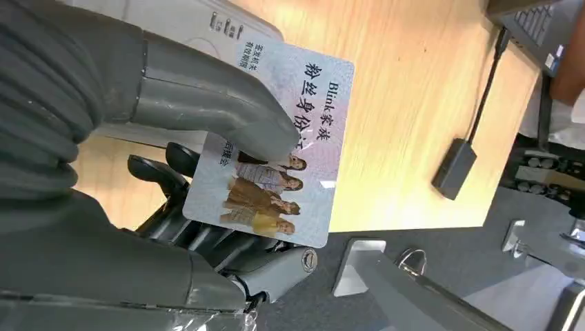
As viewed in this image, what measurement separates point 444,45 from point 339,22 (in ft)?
0.542

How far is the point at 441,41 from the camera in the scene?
1.061 feet

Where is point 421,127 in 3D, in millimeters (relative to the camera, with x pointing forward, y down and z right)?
(347, -47, 151)

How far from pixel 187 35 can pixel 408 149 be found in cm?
27.1

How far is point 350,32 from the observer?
0.798 feet

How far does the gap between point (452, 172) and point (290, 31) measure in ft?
0.985

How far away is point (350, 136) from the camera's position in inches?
10.98

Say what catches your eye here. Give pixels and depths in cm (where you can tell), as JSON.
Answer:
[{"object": "wooden tabletop", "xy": [399, 103], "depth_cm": 31.0}, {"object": "pale printed plastic card", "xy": [314, 160]}]

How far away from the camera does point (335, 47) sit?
239mm

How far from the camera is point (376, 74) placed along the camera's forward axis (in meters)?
0.277

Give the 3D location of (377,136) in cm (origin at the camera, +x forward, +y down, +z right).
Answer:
(30.4, -3.2, 8.6)

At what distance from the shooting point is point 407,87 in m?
0.310

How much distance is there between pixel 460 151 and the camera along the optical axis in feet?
1.288

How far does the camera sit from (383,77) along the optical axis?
0.933 ft

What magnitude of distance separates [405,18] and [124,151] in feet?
0.863
